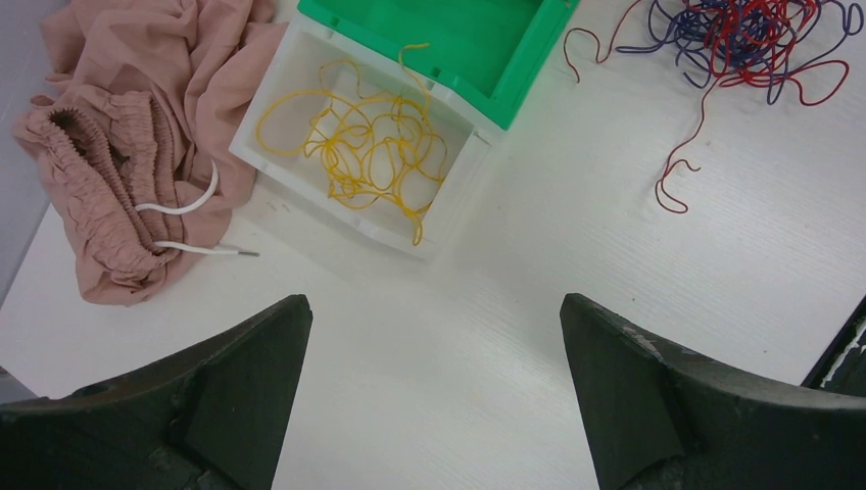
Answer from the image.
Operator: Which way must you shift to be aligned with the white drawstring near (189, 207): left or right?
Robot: left
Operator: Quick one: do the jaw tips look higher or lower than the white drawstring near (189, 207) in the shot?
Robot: lower
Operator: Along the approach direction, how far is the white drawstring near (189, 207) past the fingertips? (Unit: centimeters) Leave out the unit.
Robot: 19.1
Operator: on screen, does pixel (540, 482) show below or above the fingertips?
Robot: below
